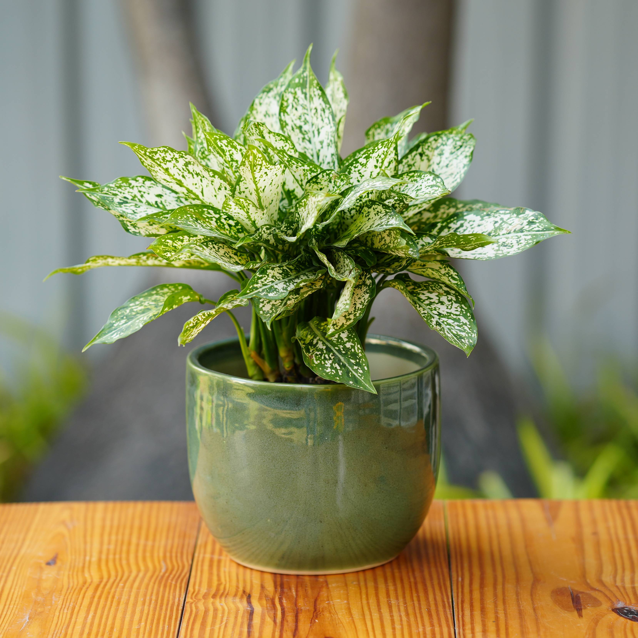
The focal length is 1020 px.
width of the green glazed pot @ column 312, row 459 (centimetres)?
17.1 centimetres.
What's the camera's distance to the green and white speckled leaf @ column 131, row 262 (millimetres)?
733 millimetres.
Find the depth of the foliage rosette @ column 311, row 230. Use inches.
26.1 inches.
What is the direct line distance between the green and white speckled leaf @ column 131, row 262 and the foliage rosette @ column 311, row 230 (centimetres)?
14.8 centimetres.
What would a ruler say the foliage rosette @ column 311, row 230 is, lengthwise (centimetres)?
33.3 centimetres.
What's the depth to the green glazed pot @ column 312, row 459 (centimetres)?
68.1 centimetres.
